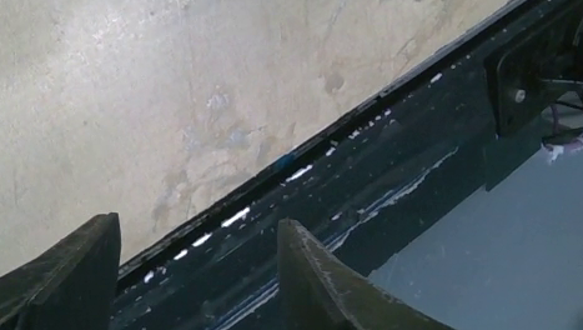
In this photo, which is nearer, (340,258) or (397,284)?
(340,258)

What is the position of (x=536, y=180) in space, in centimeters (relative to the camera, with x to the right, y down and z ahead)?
(20.4, 1.2, 47.9)

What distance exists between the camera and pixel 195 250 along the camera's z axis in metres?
0.293

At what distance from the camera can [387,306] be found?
90 mm

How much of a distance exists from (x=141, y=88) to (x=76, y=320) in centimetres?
15.7

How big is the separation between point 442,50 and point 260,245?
0.170 m

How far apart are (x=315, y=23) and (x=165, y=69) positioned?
8.8cm

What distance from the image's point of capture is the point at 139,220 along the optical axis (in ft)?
0.875

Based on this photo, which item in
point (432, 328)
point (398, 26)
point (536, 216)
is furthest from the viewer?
point (536, 216)

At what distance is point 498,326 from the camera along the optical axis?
550mm

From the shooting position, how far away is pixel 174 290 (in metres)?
0.294

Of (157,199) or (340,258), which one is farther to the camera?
(340,258)

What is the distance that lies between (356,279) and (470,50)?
0.301 m

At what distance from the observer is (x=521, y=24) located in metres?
0.388

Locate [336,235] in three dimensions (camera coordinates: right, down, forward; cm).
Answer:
(2.8, 4.5, 35.4)

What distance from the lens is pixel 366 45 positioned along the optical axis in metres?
0.313

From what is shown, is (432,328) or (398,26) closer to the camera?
(432,328)

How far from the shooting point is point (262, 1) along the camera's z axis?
0.260 m

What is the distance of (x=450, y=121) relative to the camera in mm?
382

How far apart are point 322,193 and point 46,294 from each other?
25.6 centimetres

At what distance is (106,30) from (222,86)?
0.067m

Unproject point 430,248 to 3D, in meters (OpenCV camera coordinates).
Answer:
(0.102, 0.062, 0.422)

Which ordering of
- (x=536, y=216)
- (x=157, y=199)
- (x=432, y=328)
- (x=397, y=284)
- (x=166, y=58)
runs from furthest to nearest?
(x=536, y=216) > (x=397, y=284) > (x=157, y=199) > (x=166, y=58) > (x=432, y=328)
